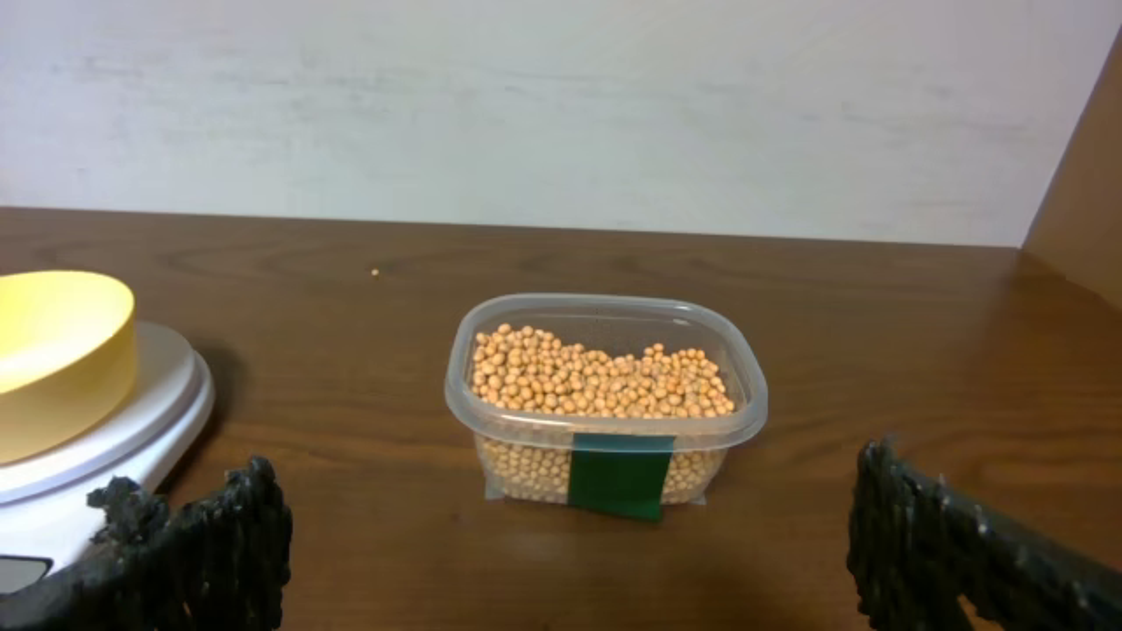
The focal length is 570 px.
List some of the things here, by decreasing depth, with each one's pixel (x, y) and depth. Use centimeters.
yellow bowl: [69, 353]; 31.7 cm
clear plastic container: [521, 454]; 26.5 cm
white kitchen scale: [48, 524]; 24.8 cm

